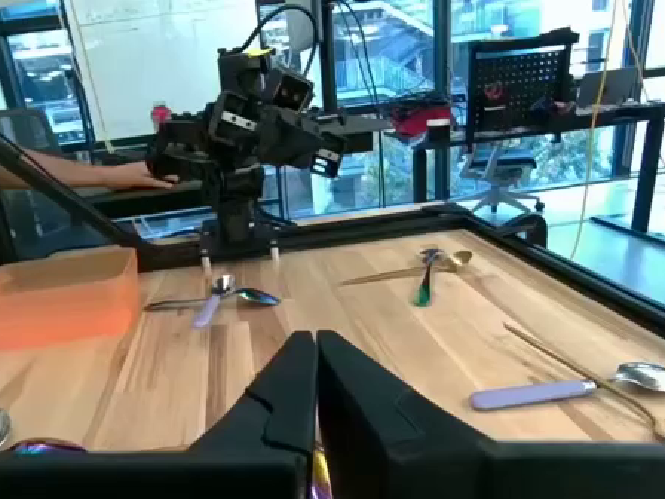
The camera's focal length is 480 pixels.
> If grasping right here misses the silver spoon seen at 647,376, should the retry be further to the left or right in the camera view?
right
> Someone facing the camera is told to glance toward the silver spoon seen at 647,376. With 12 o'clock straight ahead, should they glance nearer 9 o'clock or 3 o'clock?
9 o'clock
